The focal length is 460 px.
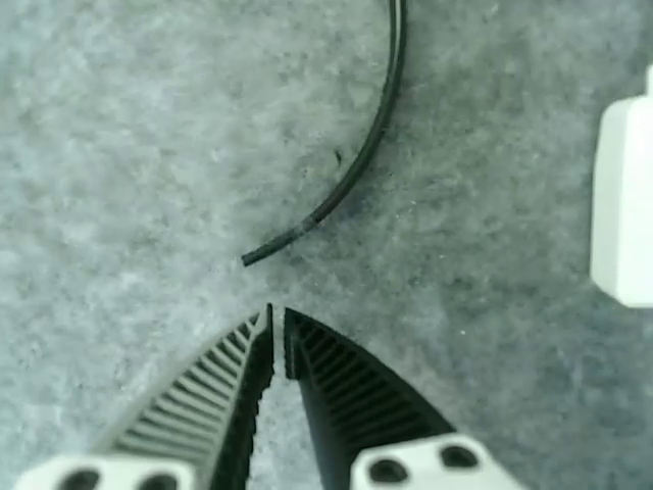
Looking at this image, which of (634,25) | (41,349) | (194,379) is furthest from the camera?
(41,349)

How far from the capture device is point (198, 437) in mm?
81

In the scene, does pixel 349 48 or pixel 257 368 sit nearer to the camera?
pixel 257 368

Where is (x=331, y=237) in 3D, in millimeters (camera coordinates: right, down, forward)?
(2, -2, 133)

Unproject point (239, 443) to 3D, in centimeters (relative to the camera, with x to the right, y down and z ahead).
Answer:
(-1.6, 3.8, 8.9)

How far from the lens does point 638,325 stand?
0.414 ft

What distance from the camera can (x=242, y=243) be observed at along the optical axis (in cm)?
13.6

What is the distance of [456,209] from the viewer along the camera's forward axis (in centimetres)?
12.8

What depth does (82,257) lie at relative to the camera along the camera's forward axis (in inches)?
5.60

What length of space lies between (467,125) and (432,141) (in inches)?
0.41

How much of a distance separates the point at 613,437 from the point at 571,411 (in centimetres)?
1.4

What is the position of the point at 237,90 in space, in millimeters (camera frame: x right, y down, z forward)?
(-25, -45, 133)

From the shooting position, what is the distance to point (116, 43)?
0.135 meters

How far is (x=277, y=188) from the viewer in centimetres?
13.4

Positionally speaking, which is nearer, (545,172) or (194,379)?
(194,379)

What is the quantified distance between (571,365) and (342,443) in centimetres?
8.1

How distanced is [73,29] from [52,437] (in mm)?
127

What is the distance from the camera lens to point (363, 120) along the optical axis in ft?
0.425

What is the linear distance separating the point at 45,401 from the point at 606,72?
0.192 metres

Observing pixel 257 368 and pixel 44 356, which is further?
pixel 44 356

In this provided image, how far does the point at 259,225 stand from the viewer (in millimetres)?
135

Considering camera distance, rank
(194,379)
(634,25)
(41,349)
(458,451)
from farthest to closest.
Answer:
(41,349) → (634,25) → (194,379) → (458,451)
